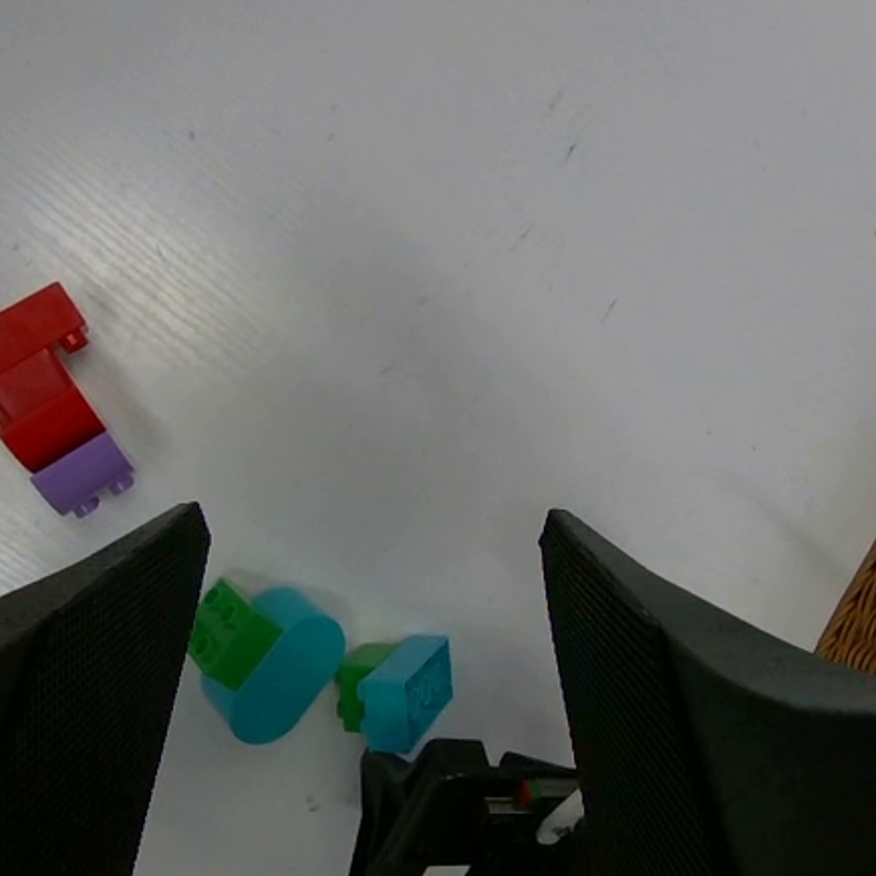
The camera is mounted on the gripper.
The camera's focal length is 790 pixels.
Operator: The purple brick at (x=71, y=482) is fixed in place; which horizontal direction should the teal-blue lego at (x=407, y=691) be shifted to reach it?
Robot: Left
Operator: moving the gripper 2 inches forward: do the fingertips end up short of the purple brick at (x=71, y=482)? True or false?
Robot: True
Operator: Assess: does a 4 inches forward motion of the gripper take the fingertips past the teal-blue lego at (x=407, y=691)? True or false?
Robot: True
